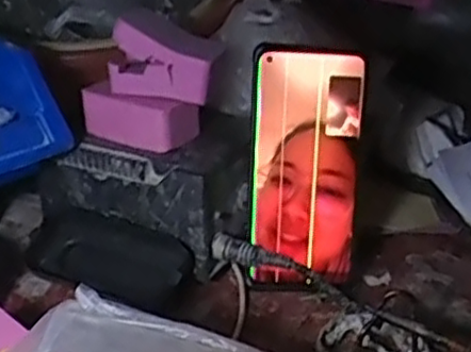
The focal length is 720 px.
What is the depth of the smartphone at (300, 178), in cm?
47.6
